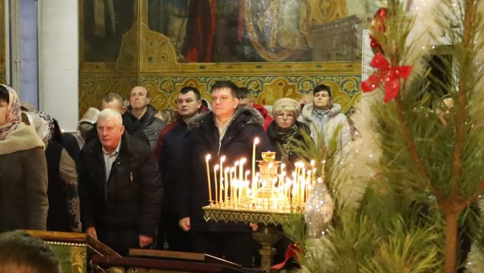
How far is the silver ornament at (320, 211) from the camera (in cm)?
206.8
